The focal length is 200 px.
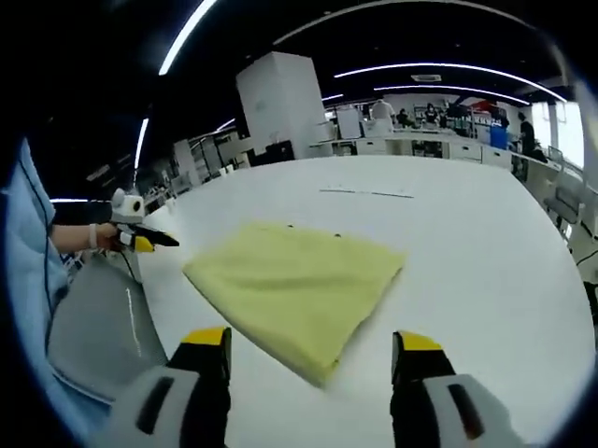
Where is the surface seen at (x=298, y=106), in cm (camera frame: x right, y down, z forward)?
(-17.7, -208.9, 257.8)

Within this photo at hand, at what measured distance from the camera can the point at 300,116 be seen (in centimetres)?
264.5

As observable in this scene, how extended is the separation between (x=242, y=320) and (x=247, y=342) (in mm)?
37

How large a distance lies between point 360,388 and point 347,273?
0.162 m

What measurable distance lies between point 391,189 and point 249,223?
39.9 centimetres

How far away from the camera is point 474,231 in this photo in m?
0.274

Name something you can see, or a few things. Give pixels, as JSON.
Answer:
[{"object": "white tabletop", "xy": [486, 243]}]

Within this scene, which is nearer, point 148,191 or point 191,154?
point 148,191

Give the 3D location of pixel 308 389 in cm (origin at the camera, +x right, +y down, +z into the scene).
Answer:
(-0.1, 13.9, 14.3)

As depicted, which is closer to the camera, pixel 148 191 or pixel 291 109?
pixel 291 109

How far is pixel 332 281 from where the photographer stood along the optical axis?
26.3 cm

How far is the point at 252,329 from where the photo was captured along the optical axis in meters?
0.216

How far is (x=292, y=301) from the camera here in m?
0.246

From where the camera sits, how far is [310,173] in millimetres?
878

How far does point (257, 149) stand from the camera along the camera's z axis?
3137 mm

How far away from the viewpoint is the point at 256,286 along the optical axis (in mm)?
286

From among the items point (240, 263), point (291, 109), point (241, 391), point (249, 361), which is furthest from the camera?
point (291, 109)

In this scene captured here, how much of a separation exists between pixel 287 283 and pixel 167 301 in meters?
0.242
